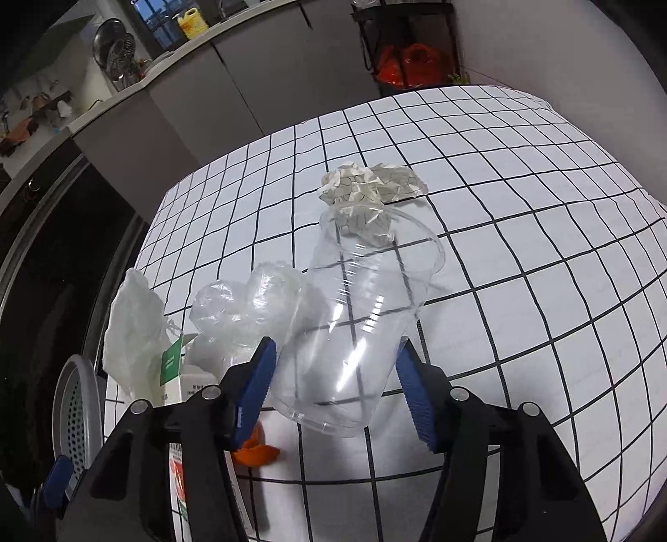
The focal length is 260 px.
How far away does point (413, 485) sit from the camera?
0.096 m

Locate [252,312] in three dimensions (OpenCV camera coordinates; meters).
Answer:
(-0.047, 0.016, 0.141)

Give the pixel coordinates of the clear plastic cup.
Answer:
(354, 334)

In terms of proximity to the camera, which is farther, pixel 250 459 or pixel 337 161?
pixel 337 161

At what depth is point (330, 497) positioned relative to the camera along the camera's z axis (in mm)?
103

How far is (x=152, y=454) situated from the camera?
0.047 metres

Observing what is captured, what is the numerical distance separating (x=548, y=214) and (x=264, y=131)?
3.650 ft

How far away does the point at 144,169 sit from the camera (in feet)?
2.133

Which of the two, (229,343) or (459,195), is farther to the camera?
(459,195)

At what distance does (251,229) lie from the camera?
23.9 centimetres

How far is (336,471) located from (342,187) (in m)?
0.173

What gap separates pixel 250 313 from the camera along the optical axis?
0.462 feet

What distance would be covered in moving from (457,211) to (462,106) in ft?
0.733

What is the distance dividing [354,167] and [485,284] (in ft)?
0.395

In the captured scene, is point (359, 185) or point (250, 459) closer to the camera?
point (250, 459)

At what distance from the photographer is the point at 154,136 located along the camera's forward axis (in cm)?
70.3

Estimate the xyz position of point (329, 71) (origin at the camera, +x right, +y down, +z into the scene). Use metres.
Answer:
(-0.023, -0.833, 0.744)

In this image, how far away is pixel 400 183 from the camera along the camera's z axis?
0.168 m
